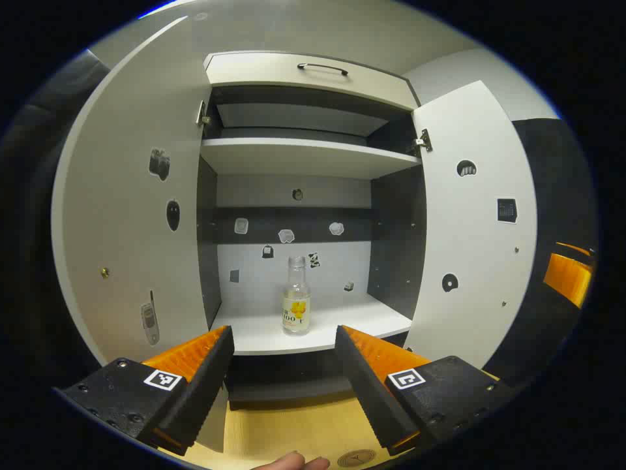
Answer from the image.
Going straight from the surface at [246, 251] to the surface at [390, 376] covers 55.5 cm.
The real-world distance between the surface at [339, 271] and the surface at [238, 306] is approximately 32.7 cm.
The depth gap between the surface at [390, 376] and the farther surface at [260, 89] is 25.1 cm.
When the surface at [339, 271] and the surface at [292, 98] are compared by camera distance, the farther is the surface at [339, 271].
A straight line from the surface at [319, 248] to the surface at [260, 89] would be 50.6 cm long.
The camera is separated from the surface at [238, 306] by 54.1 cm.
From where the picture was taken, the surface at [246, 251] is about 57.6 cm away.
